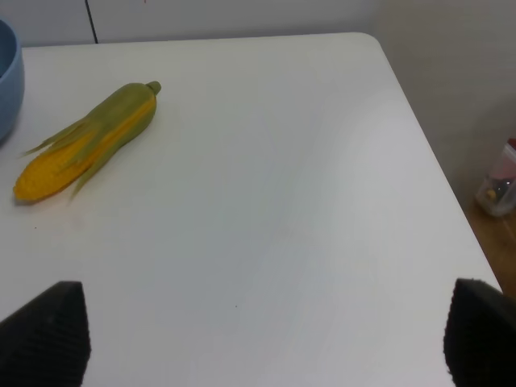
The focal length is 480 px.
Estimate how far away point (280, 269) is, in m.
0.440
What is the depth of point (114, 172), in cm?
51.6
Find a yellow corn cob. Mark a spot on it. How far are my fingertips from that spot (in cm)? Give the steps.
Where the fingertips would meet: pixel (275, 321), depth: about 12.0 cm
Yellow corn cob: pixel (83, 147), depth: about 48.2 cm
Ahead = object depth - fingertip depth = 48.2 - 12.0 = 36.2 cm
Right of the fingertips: about -17.5 cm
Down from the fingertips: about -7.9 cm
Straight-line distance = sqrt(ahead^2 + right^2 + down^2) = sqrt(36.2^2 + (-17.5)^2 + (-7.9)^2) = 41.0 cm
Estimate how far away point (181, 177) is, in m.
0.513
